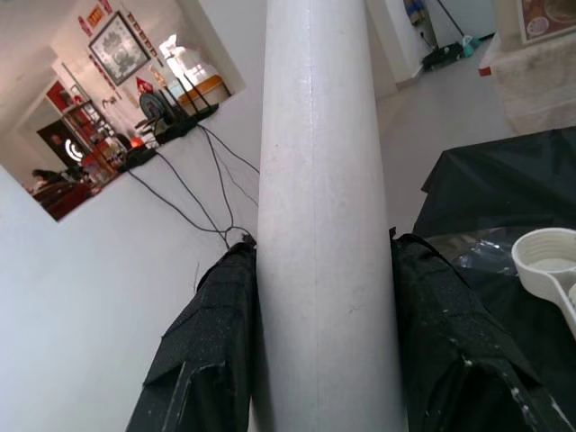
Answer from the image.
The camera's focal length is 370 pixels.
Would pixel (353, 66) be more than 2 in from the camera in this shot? Yes
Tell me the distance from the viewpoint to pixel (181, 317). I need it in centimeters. 7.3
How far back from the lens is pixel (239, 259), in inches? 3.3
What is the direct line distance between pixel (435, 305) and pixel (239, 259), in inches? 1.7
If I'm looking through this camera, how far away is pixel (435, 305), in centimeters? 6.6
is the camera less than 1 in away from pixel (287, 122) No
